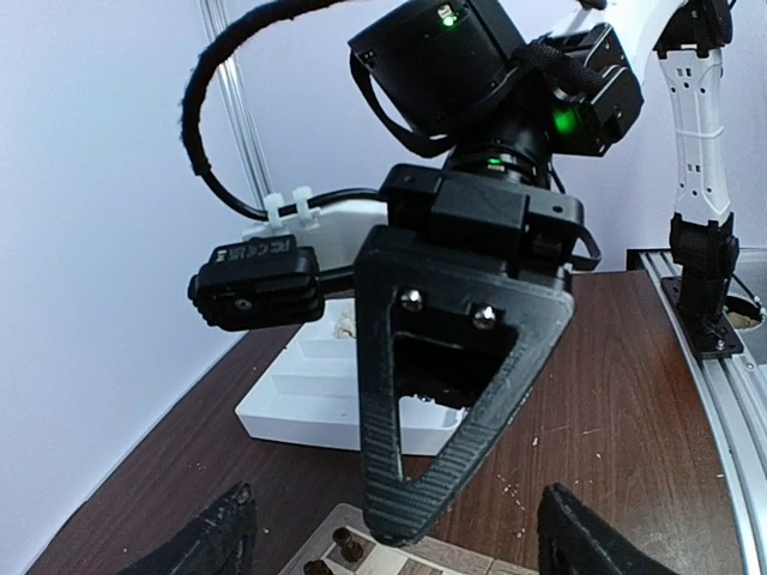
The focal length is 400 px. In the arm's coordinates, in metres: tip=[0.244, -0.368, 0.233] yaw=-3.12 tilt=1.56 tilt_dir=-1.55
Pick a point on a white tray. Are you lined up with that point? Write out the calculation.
White tray: at (302, 401)
Going straight down, the gripper lands at: (399, 507)
Gap right in the image ≈ -0.177 m
Gap up in the image ≈ 0.329 m
Image right, in the arm's axes = (cos(yaw), sin(yaw)) = (cos(-3.12), sin(-3.12)) = (-1.000, -0.022)
Image up, in the arm's axes = (-sin(yaw), cos(yaw)) = (0.022, -1.000)
Move = gap right · image right + gap up · image up = -0.177 · (-1.000, -0.022) + 0.329 · (0.022, -1.000) = (0.184, -0.325) m
New position = tip + move = (0.244, -0.368) + (0.184, -0.325) = (0.428, -0.693) m
Distance to move = √(0.184² + (-0.325)²) = 0.373 m
Lined up (within 0.02 m)? 0.373 ≥ 0.02, so no
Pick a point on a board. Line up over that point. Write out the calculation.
Board: at (429, 557)
Going straight down, the gripper lands at: (399, 507)
Gap right in the image ≈ -0.025 m, after correcting for the viewing angle (in raw pixels, the point is right of the landing spot)
Gap up in the image ≈ 0.090 m, after correcting for the viewing angle (in raw pixels, the point is below the landing spot)
Image right, in the arm's axes = (cos(yaw), sin(yaw)) = (cos(-3.12), sin(-3.12)) = (-1.000, -0.022)
Image up, in the arm's axes = (-sin(yaw), cos(yaw)) = (0.022, -1.000)
Move = gap right · image right + gap up · image up = -0.025 · (-1.000, -0.022) + 0.090 · (0.022, -1.000) = (0.027, -0.089) m
New position = tip + move = (0.244, -0.368) + (0.027, -0.089) = (0.271, -0.457) m
Distance to move = √(0.027² + (-0.089)²) = 0.093 m
Lined up before moving (within 0.02 m)? 0.093 ≥ 0.02, so no
